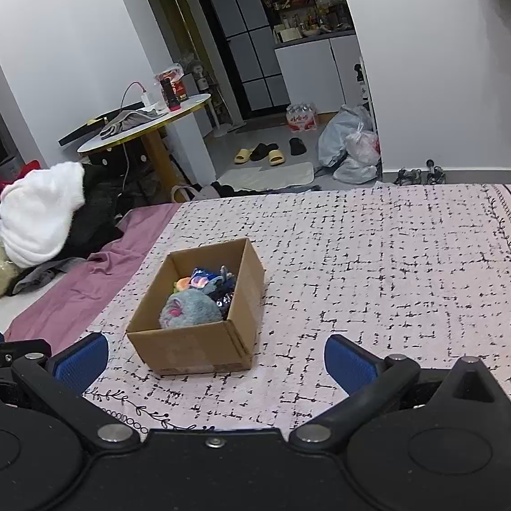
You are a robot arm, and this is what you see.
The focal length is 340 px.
how wide the box at (x=216, y=347) is? That'd be about 18.6 centimetres.
Give the 3D distance separating the purple sheet at (x=68, y=308) and the box at (x=216, y=347). Roughly 48.6 centimetres in a straight line.
